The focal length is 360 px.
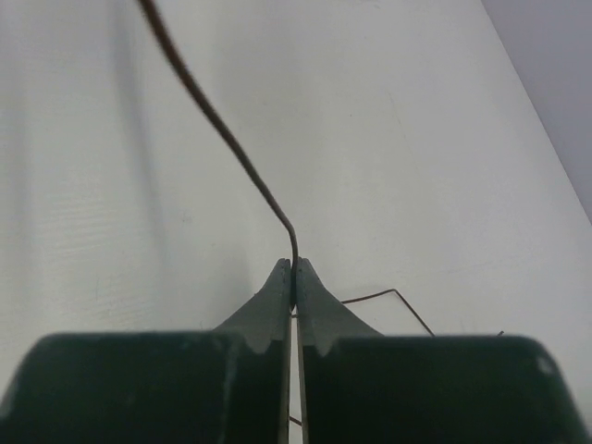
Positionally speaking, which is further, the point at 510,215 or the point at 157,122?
the point at 510,215

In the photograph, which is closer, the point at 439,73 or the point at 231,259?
the point at 231,259

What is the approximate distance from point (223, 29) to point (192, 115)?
0.095m

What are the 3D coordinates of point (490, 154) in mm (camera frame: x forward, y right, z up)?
(397, 214, 80)

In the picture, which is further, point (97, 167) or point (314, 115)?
point (314, 115)

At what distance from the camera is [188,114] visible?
0.256 m

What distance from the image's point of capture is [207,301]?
0.218 metres

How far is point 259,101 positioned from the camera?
0.287 meters

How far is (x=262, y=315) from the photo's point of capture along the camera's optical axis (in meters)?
0.088

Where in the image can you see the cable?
[223,132]

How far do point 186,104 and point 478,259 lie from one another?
282 millimetres

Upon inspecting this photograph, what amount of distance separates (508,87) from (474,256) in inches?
10.90

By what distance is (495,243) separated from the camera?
13.69 inches

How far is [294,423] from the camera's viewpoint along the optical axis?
113 millimetres

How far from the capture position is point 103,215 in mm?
209

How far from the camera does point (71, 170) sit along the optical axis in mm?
211

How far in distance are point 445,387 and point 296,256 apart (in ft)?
0.728

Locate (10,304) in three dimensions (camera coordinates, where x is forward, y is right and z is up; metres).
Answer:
(0.177, -0.142, -0.039)
